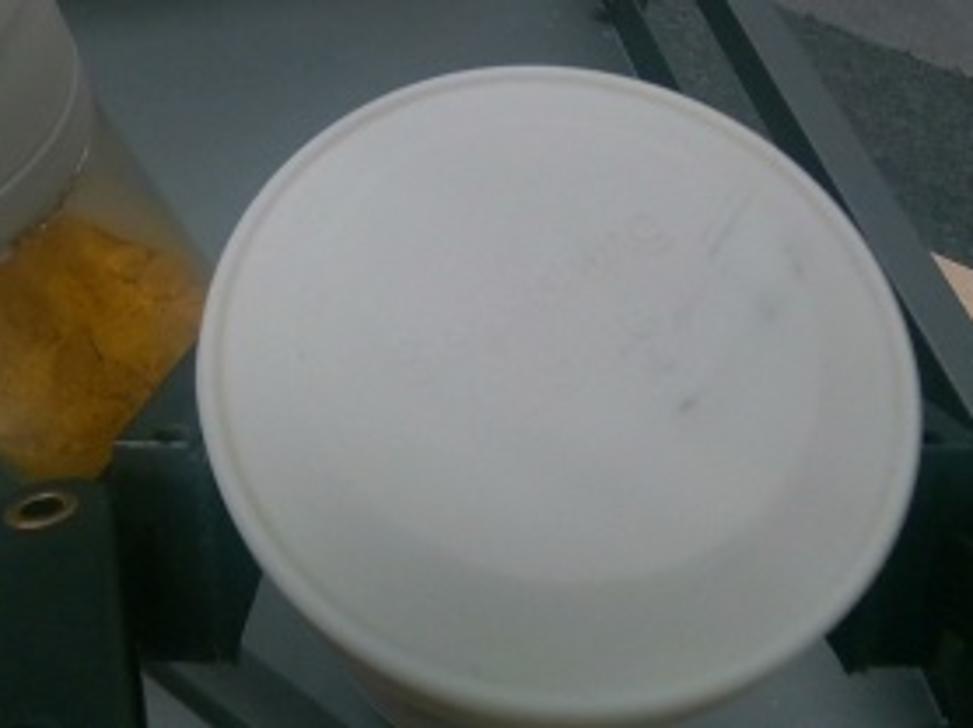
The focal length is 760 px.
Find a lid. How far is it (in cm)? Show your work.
Pixel: (561, 404)
Endpoints: (201, 393), (915, 393)
Size in the image = 915 - 201 = 714 px
True size ≈ 6.5 cm
Depth = focal length × true size / size in the image = 760 × 6.5 / 714 = 6.9 cm
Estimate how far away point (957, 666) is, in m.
0.07
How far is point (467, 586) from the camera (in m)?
0.06
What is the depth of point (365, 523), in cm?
6.4
